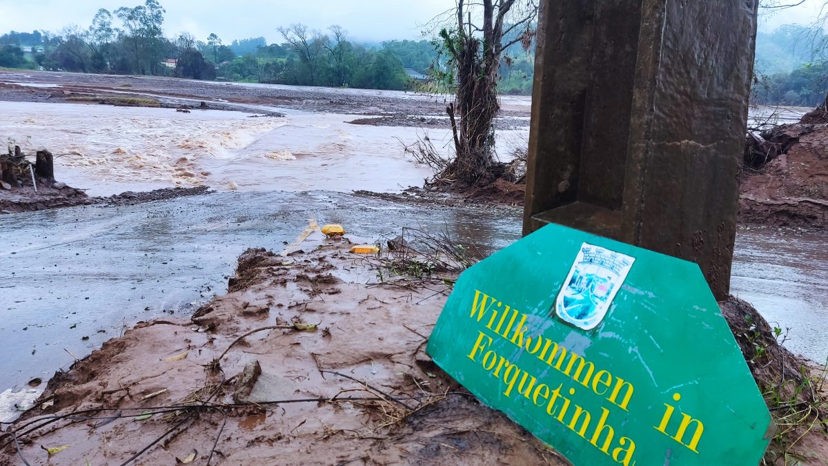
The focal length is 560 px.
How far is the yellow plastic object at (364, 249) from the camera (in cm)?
571.1
